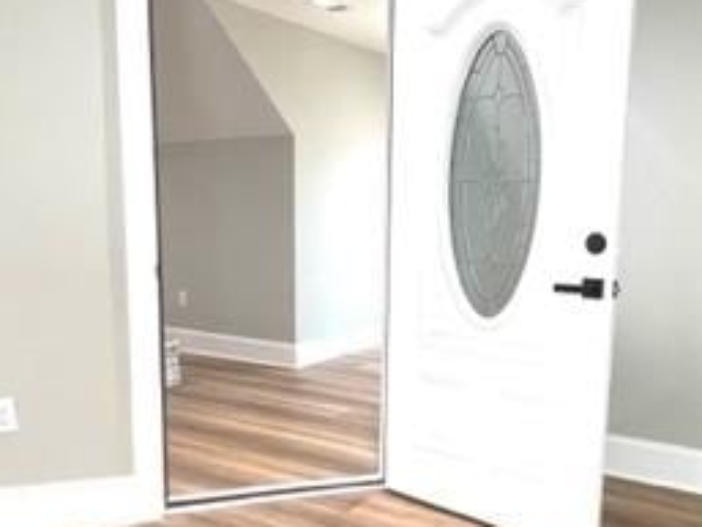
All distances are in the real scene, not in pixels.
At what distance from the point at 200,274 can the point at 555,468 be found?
3701mm

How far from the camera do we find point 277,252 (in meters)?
4.98

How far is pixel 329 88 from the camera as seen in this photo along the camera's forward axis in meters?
5.02

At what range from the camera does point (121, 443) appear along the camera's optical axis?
250cm

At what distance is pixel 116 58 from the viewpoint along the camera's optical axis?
2.45 m

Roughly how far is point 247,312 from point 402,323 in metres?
2.64

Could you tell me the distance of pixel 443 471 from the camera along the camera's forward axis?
8.45 ft

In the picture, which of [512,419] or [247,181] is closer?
[512,419]

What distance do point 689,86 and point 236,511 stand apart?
2450mm

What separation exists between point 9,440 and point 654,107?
277 centimetres

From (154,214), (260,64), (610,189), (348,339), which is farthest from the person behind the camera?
(348,339)

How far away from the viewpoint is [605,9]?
211 cm

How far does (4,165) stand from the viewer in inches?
93.1

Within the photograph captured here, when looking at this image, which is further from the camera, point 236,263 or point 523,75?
point 236,263

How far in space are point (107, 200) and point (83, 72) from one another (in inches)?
16.3

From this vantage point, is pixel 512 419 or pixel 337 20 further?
pixel 337 20

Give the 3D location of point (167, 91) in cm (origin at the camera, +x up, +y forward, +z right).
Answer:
(114, 504, -123)

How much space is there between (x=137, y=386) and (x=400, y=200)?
46.5 inches

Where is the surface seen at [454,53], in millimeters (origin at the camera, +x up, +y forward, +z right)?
(732, 2569, 383)

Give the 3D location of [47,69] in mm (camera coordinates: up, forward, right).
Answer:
(602, 2387, -961)

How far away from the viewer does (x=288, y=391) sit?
433 centimetres

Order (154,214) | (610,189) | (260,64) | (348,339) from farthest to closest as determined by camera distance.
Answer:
(348,339) → (260,64) → (154,214) → (610,189)

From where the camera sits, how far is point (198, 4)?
4247 millimetres
